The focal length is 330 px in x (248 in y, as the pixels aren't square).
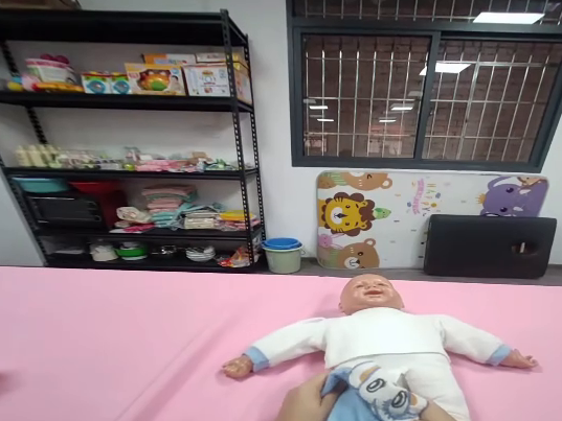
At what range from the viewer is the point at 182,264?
8.321 ft

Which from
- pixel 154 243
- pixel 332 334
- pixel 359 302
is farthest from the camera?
pixel 154 243

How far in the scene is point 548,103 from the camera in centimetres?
211.0

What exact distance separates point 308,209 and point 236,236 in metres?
0.55

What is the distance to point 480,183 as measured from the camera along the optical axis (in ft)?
7.42

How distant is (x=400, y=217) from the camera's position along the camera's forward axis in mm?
2238

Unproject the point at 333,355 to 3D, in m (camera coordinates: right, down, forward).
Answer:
(0.069, 0.266, 0.420)

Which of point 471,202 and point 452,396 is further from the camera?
point 471,202

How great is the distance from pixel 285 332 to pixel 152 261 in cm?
237.5

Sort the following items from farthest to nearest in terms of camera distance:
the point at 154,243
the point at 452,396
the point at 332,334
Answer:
the point at 154,243 → the point at 332,334 → the point at 452,396

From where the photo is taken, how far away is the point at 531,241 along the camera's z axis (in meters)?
2.20

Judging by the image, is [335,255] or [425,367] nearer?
[425,367]

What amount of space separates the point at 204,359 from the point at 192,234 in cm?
203.7

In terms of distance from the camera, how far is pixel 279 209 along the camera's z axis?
8.128 ft

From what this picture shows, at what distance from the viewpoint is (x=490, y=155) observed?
2370 mm

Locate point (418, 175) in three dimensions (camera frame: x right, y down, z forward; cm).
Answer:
(94.2, -32.6, 228.1)

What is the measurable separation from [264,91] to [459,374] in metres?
2.29

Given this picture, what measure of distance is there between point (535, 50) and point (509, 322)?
2437mm

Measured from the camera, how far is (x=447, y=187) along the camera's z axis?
2281 millimetres

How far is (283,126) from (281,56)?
473mm

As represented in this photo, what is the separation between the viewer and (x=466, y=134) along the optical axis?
2.41 m

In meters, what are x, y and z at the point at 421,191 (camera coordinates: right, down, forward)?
(0.974, -0.187, 2.272)
